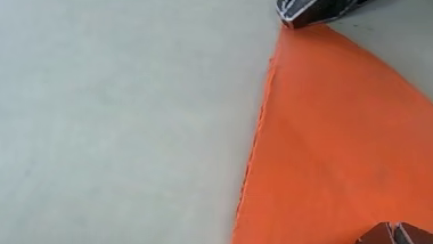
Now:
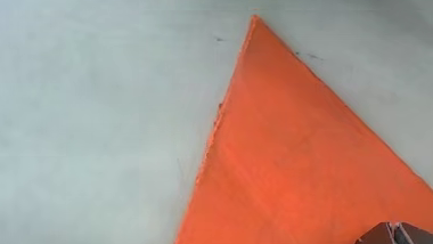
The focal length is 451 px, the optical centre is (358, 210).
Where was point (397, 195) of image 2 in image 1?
out of view
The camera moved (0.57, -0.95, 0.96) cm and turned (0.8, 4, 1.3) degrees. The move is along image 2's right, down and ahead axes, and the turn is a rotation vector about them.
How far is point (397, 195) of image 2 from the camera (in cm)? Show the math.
In image 1: out of view, so can't triangulate
Depth by eye ≈ 11.4 cm
